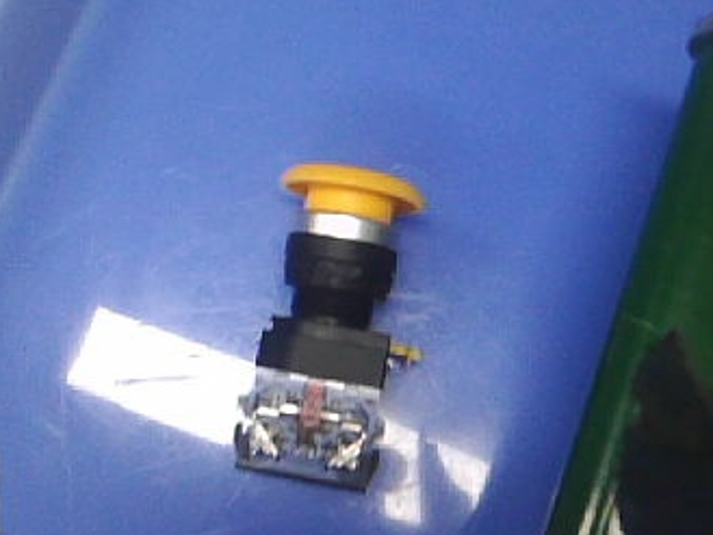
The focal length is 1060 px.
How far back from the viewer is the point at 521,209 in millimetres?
299

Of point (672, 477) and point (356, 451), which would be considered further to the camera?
point (356, 451)

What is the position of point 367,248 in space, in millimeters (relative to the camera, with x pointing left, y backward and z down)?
(-3, -267, -5)

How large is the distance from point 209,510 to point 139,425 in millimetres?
29

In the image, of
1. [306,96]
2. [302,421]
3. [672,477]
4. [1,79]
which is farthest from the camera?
[306,96]

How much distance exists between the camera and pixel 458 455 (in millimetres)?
287

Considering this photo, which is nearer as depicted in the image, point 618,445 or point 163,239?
point 618,445

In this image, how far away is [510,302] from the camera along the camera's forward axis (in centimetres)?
29.5

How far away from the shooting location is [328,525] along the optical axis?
28.4cm

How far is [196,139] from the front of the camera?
30.1 centimetres

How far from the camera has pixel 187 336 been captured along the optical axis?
0.957 feet

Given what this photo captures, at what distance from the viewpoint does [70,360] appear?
28.9cm

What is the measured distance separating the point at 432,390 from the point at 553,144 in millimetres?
78

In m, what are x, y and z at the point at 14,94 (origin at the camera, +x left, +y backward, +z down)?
(0.095, -0.289, -0.048)

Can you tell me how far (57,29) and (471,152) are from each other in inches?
4.85

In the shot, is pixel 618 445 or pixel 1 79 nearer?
pixel 618 445

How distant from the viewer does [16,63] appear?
28.6 cm

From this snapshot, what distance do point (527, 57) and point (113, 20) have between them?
12.1 cm

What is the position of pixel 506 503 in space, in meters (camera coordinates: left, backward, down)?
(-0.039, -0.285, 0.062)

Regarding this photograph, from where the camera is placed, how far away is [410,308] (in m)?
0.295

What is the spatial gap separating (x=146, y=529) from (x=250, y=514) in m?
0.028

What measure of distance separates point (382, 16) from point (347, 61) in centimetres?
1.7

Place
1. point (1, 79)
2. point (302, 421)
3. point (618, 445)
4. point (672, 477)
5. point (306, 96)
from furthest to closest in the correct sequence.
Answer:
1. point (306, 96)
2. point (1, 79)
3. point (302, 421)
4. point (618, 445)
5. point (672, 477)
